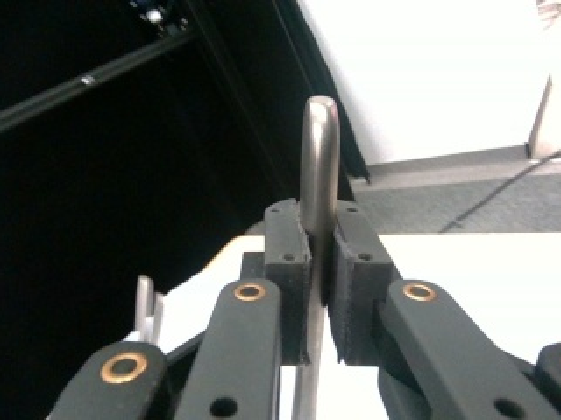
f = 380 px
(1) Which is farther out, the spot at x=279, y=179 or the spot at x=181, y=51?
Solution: The spot at x=279, y=179
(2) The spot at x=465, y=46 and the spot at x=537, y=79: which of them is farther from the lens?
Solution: The spot at x=537, y=79
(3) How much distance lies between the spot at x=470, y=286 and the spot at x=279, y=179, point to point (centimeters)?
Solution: ~132 cm
